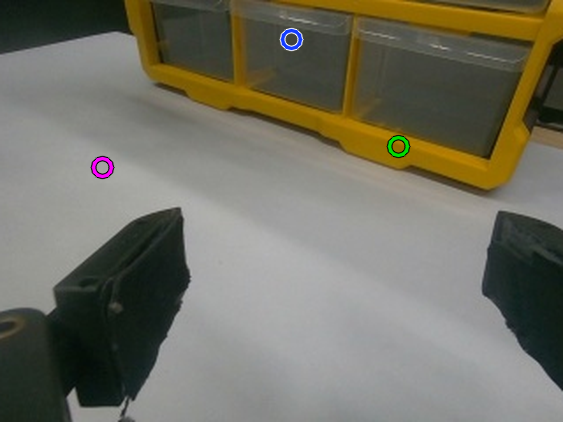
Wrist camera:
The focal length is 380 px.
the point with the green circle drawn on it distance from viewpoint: 29.6 cm
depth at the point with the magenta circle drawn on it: 30.5 cm
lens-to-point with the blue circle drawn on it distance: 32.2 cm
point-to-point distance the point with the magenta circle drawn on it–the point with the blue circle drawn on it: 18.6 cm
